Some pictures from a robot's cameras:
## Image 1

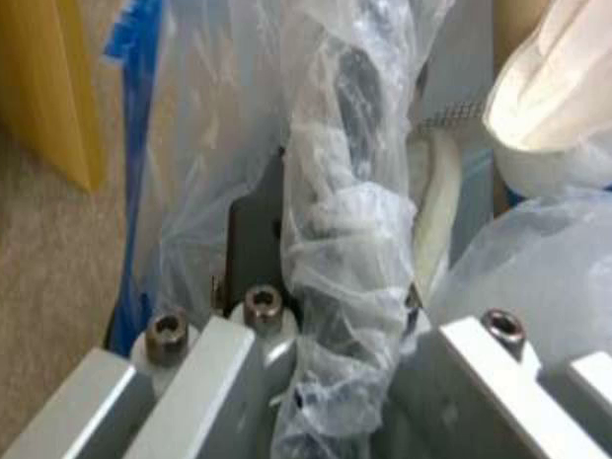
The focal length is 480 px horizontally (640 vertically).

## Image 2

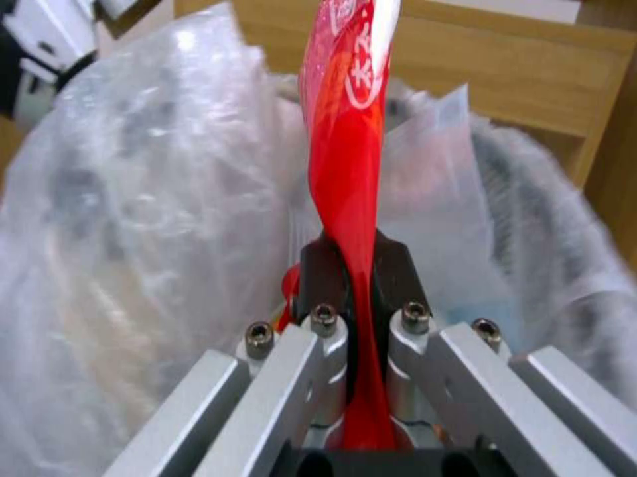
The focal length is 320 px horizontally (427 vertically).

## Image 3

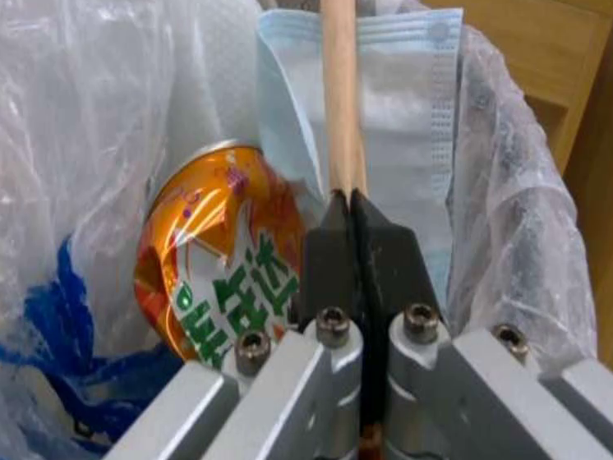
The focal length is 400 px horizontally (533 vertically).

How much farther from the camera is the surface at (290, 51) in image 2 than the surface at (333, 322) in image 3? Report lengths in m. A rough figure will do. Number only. 0.32
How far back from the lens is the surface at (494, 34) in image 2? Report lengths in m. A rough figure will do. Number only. 0.39
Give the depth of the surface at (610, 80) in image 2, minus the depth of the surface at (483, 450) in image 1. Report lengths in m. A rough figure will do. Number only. 0.30
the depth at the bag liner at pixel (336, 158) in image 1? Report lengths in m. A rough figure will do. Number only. 0.09
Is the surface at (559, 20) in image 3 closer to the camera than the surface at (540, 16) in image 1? no
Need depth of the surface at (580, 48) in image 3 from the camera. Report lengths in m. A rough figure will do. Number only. 0.42
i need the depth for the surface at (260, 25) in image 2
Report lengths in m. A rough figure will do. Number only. 0.41
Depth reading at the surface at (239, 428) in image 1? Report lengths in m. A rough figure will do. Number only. 0.08
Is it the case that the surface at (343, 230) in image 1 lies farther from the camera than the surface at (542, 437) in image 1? yes
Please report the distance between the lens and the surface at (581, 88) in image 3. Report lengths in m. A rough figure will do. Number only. 0.43
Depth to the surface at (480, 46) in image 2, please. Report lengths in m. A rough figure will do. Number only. 0.39
